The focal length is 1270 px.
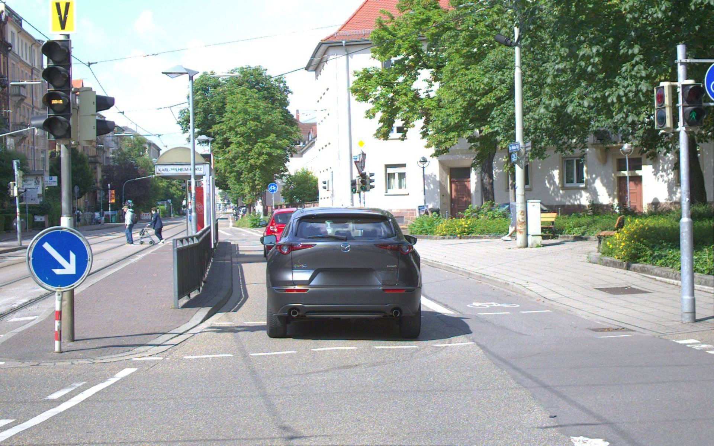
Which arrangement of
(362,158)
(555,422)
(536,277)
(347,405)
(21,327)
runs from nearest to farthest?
(555,422) < (347,405) < (21,327) < (536,277) < (362,158)

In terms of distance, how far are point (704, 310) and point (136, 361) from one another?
7.46 m

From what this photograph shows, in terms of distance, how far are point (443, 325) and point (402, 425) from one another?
8056 mm

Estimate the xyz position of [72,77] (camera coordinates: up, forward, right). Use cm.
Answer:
(152, 1376, -305)

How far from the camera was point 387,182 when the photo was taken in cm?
6902

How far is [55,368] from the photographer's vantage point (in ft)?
40.4

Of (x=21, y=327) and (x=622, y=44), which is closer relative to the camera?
(x=21, y=327)

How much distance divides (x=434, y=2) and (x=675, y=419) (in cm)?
5349

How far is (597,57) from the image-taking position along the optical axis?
21.7m

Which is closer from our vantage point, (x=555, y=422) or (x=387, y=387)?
(x=555, y=422)

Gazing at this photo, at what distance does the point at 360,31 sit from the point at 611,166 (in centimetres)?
1573

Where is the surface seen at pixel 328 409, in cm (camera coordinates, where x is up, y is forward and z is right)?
(-142, 953, -20)

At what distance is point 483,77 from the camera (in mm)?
48348

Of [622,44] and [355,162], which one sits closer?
[622,44]

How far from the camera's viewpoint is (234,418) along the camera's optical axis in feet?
30.3

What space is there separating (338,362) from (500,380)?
1941 millimetres

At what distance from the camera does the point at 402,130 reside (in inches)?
2469

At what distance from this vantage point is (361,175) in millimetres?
69415

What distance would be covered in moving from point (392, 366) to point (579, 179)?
54470 mm

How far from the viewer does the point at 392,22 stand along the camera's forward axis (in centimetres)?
6026

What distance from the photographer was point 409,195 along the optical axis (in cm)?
6877

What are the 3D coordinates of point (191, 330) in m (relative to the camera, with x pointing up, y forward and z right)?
(-1.38, 15.71, -2.01)

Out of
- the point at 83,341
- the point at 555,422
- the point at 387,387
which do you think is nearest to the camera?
the point at 555,422
